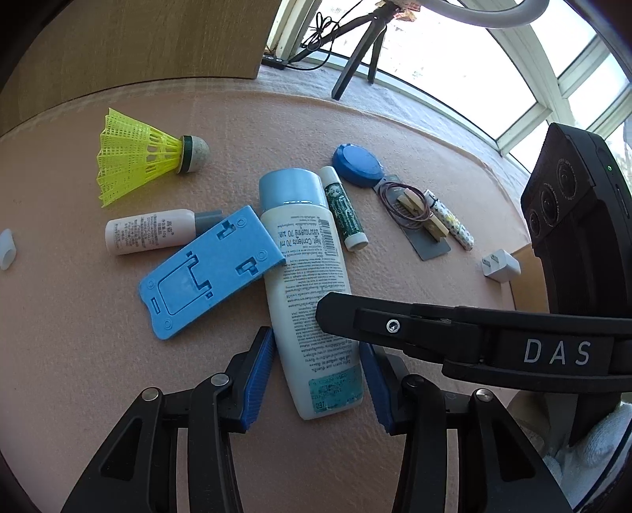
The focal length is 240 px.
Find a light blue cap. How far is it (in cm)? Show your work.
Pixel: (290, 186)
Edges: (259, 191), (322, 187)
Apparent size = sqrt((322 - 259)**2 + (191 - 187)**2) = 63 px
Real size ~ 4.0 cm
Distance = focal length * real size / apparent size = 240 * 4.0 / 63 = 15.2 cm
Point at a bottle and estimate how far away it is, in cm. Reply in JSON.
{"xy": [321, 364], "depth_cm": 11.0}
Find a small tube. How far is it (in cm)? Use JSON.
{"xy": [345, 218], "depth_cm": 16.6}
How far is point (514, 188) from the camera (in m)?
0.55
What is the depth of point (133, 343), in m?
0.10
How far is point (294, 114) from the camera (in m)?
0.22
